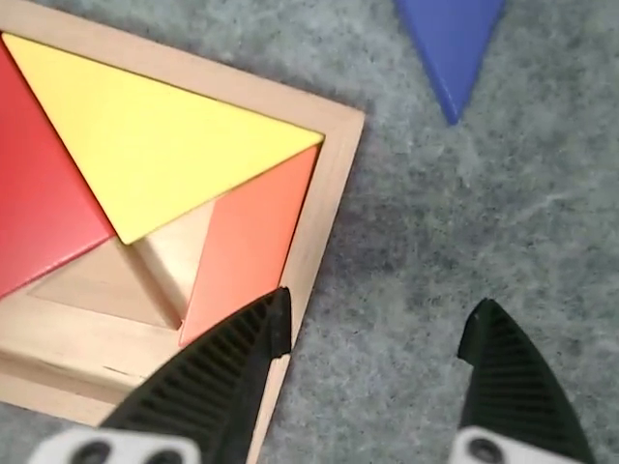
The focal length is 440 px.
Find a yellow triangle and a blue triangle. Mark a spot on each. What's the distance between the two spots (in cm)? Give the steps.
Yellow triangle: pixel (156, 147), depth ≈ 13.6 cm
Blue triangle: pixel (450, 31), depth ≈ 12.9 cm
Offset in the image plane ≈ 9.4 cm
Depth offset = 13.6 - 12.9 = 0.7 cm
Straight-line distance = √(offset in the image plane² + depth offset²) = √(9.4² + 0.7²) = 9.4 cm
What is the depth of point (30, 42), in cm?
13.1
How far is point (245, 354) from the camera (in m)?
0.099
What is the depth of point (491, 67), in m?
0.140
